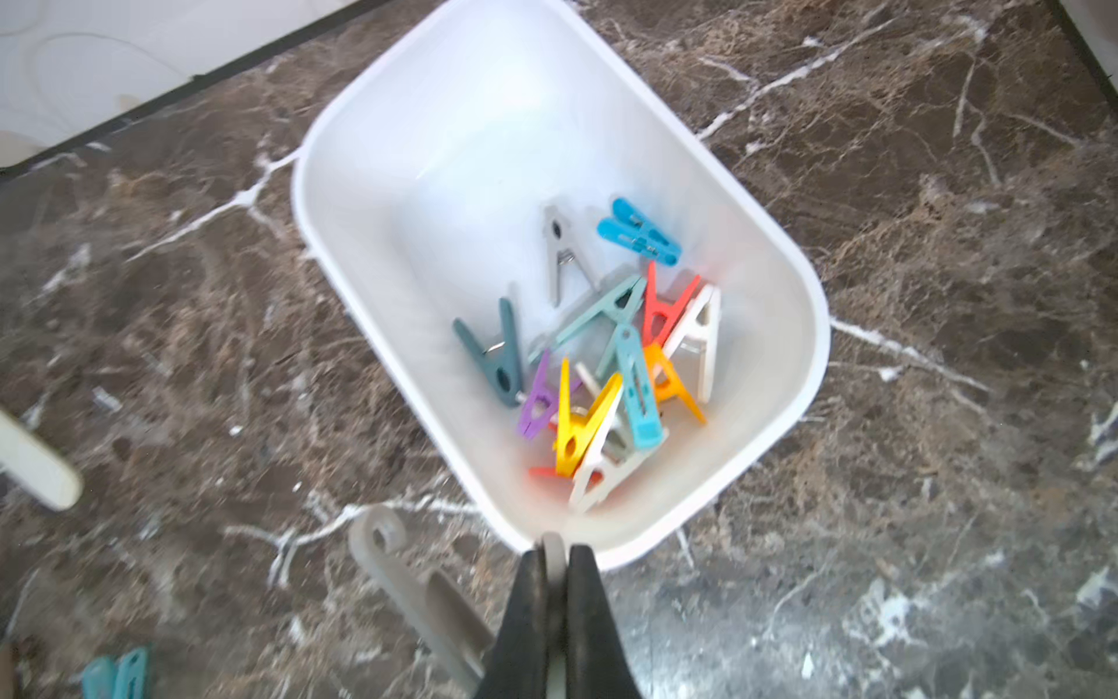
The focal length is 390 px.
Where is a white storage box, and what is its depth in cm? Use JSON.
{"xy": [498, 117], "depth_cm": 25.1}
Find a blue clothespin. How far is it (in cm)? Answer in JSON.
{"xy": [626, 229], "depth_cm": 22.0}
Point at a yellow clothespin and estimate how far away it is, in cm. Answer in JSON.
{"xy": [669, 387], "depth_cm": 20.2}
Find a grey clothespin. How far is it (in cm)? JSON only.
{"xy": [565, 249], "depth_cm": 23.9}
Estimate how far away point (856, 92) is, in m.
0.230
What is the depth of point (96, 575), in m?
0.253
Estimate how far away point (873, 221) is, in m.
0.220
